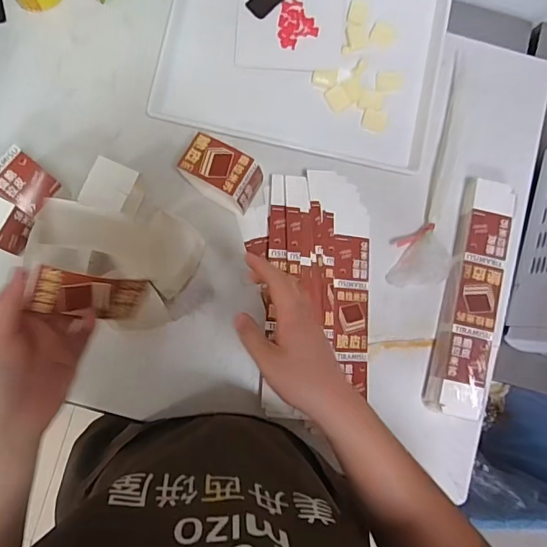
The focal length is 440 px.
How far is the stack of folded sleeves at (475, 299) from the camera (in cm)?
65.7
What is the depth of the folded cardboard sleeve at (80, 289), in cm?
36.4
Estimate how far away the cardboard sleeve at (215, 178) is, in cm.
64.0
